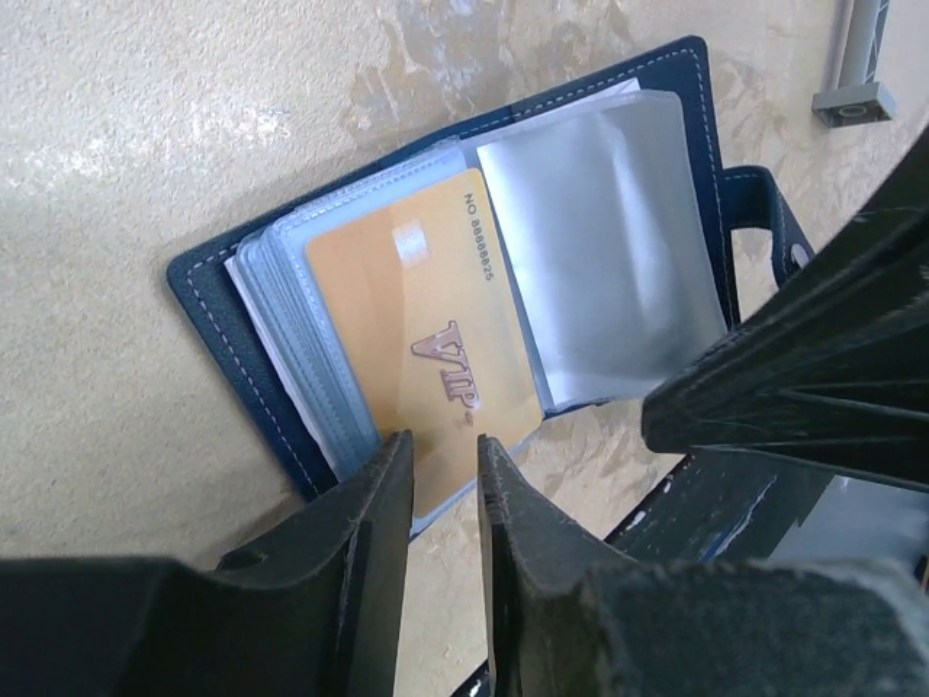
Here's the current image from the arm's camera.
Question: Estimate the camera's range to the gold credit card at x=411, y=276.
A) 44cm B) 25cm C) 14cm
Answer: C

Question: Which way, and how far, should the hand shift sideways to be centered on the blue card holder at x=741, y=196?
A) right: 9cm B) left: 9cm
Answer: A

Question: How far forward, along the gripper's axis, is the blue card holder at x=741, y=196 from the tips of the jaws?
A) 8cm B) 13cm
Answer: A

